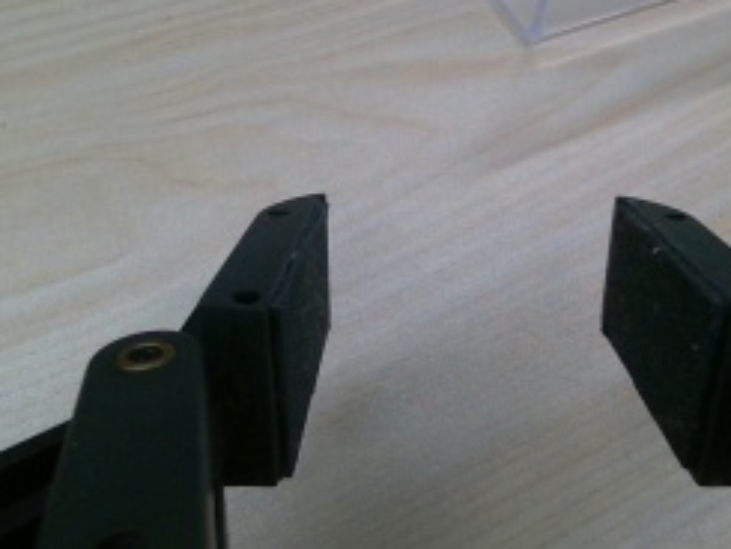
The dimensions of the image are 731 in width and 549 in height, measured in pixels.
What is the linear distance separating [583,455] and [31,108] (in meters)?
0.16

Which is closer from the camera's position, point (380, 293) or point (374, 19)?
point (380, 293)

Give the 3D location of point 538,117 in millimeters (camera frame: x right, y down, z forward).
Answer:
(49, -44, 176)

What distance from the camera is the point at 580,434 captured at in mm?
137

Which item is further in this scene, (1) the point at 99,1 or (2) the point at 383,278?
(1) the point at 99,1

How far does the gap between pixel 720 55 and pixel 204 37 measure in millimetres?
155

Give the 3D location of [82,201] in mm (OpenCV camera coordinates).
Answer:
(-68, -18, 161)

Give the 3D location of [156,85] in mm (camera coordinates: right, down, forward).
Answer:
(-56, -52, 179)

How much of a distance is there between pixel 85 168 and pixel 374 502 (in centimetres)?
10.7

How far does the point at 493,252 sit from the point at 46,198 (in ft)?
0.36

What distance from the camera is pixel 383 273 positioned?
6.09 inches

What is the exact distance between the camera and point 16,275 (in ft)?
0.50

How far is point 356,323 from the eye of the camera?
0.15 m

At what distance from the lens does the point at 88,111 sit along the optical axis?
0.17 meters

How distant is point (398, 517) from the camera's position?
0.427 ft

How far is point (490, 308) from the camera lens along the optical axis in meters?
0.15

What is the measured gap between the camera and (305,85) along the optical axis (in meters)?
0.18

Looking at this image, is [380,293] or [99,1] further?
[99,1]

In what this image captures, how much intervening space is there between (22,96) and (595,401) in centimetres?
16.4

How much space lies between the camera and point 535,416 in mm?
139

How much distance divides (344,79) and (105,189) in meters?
0.07
